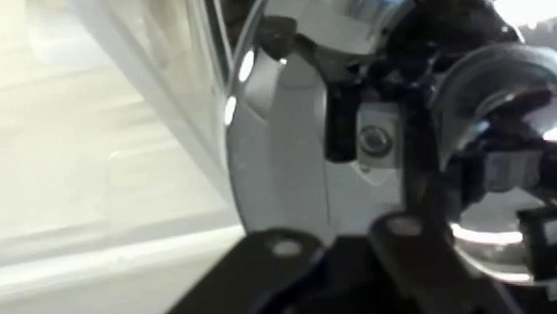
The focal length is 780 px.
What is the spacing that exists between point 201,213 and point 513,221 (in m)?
0.233

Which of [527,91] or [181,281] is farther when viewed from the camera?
[181,281]

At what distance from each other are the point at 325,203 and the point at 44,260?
251 mm

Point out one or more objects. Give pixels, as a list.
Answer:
- round knob (544, 200)

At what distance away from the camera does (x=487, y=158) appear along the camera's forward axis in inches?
5.61

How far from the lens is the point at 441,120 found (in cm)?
15.3

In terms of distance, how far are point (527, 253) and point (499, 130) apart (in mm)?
40

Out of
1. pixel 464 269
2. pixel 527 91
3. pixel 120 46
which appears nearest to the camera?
pixel 464 269

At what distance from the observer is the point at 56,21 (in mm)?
321

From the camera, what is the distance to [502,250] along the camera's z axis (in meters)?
0.171

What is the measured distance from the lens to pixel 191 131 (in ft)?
0.784

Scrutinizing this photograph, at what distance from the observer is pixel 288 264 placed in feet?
0.381

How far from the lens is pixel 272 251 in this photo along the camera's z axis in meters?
0.119

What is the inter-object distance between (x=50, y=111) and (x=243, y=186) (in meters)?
0.265

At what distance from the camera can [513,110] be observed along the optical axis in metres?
0.145

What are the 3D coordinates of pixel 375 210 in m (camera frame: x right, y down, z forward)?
(0.022, 0.012, 0.178)

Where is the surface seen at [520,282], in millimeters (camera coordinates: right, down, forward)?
(55, 29, 174)

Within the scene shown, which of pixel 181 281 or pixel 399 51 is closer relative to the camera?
pixel 399 51
